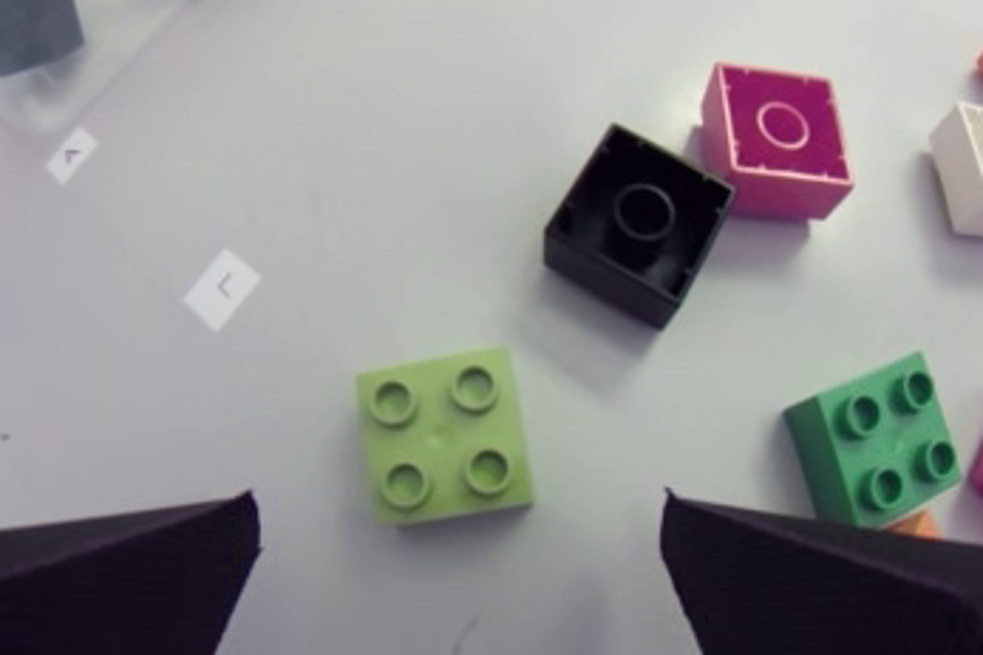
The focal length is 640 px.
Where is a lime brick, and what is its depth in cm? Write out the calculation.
Location: (437, 406)
Endpoints: (366, 450), (520, 425)
Span in pixels = √((520 - 366)² + (450 - 425)²) = 156 px
Real span ≈ 3.0 cm
Distance from the camera = focal length × real span / span in pixels = 640 × 3.0 / 156 = 12.3 cm
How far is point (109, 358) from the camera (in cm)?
15.8
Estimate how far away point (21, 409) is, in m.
0.157
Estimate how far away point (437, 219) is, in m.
0.156
